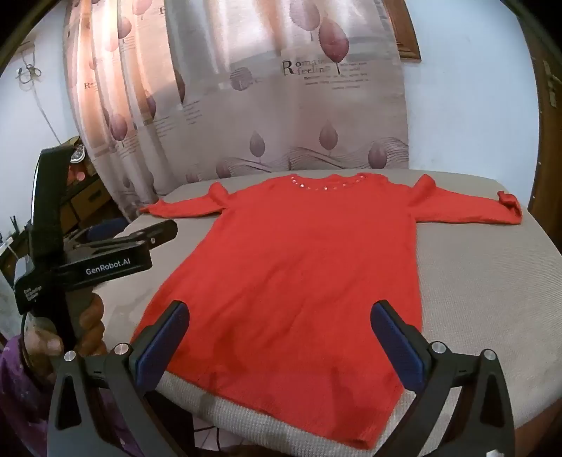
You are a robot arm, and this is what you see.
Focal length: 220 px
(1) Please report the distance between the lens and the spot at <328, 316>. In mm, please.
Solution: About 228 millimeters.
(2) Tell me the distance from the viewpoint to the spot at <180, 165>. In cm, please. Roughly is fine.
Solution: About 76 centimeters.
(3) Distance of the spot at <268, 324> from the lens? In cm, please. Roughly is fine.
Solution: About 24 centimeters.
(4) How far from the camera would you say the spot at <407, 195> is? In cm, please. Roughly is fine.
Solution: About 38 centimeters.
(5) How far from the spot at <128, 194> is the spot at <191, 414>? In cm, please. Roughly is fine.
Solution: About 110 centimeters.
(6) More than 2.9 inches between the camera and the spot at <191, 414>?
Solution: Yes.
